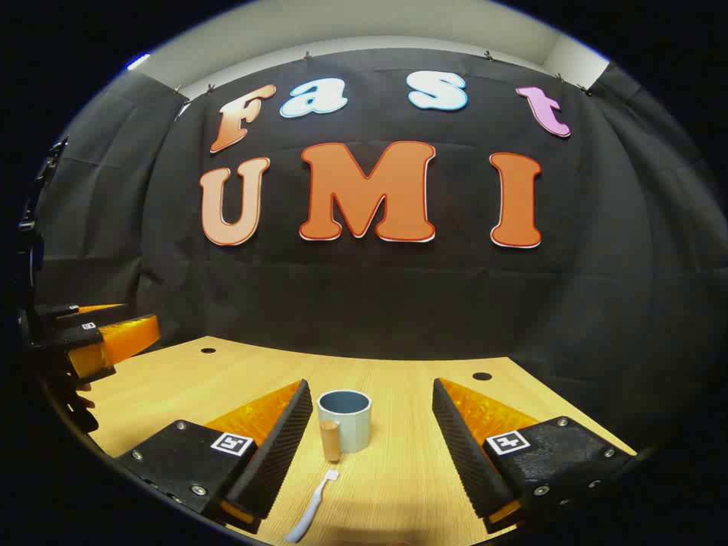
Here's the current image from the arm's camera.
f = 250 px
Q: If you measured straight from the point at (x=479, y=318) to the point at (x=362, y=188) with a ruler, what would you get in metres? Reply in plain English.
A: Estimated: 0.543 meters.
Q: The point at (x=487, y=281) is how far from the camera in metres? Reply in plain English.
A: Close to 0.629 meters.
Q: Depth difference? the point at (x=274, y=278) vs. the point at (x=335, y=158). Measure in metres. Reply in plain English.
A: About 0.102 meters.
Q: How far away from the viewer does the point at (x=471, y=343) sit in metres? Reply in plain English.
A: The point at (x=471, y=343) sits about 0.665 meters away.
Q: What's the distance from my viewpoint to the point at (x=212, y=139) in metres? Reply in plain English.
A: Depth: 0.714 meters.
